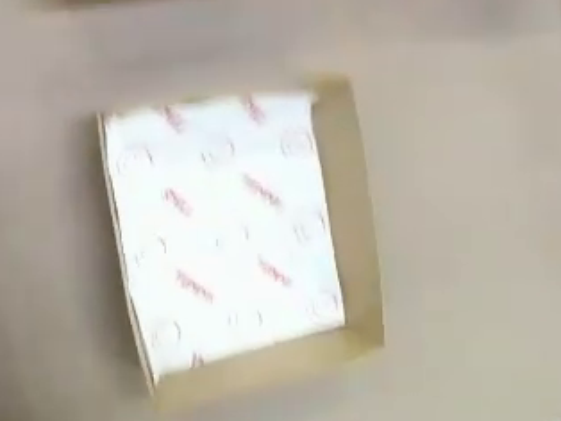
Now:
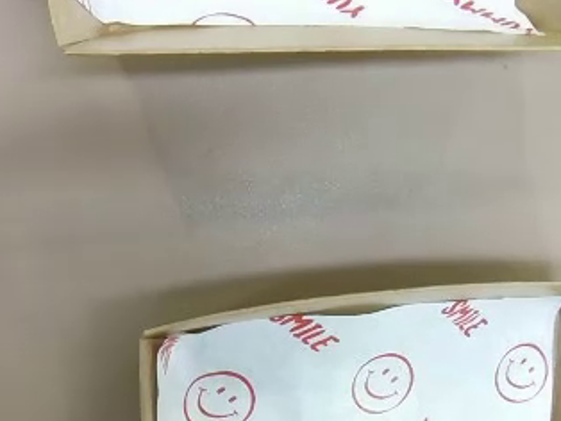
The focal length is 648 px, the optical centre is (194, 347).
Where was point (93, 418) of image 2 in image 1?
[66, 184]
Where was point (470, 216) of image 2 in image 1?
[251, 62]
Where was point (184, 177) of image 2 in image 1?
[102, 55]
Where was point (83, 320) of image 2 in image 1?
[57, 130]
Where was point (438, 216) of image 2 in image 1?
[233, 64]
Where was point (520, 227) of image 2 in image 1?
[280, 66]
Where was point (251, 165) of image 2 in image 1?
[134, 46]
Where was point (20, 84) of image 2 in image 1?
[16, 16]
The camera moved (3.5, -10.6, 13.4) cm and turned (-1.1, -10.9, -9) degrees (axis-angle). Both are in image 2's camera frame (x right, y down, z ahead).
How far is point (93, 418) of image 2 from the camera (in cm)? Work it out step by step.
Same point in image 1: (66, 184)
Lens distortion: too large to triangulate
Estimated depth ≈ 16.7 cm
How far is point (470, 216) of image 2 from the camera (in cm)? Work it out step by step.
Same point in image 1: (251, 62)
Lens distortion: too large to triangulate
Estimated depth ≈ 16.1 cm
